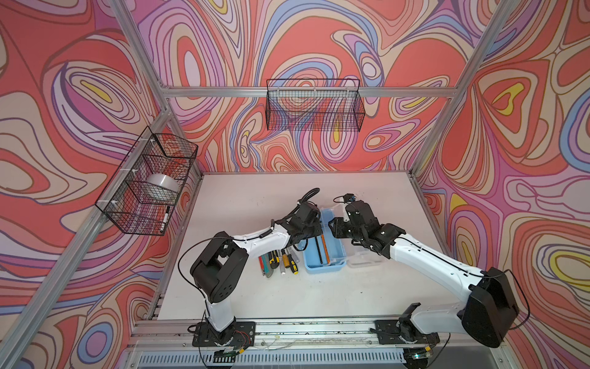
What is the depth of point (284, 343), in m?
0.738
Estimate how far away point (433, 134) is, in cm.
108.1
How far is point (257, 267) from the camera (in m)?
0.901
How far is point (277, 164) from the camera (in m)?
1.244
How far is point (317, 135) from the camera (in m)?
1.118
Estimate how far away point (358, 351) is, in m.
0.722
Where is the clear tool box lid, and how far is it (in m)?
(361, 255), 0.815 m
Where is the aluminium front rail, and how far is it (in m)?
(318, 343), 0.737 m
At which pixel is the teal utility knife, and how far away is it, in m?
(268, 269), 0.878 m
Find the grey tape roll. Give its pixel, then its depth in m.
(165, 186), 0.732 m
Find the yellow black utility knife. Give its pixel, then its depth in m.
(274, 263), 0.889 m
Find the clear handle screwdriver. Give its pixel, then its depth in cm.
(293, 254), 91.8 cm
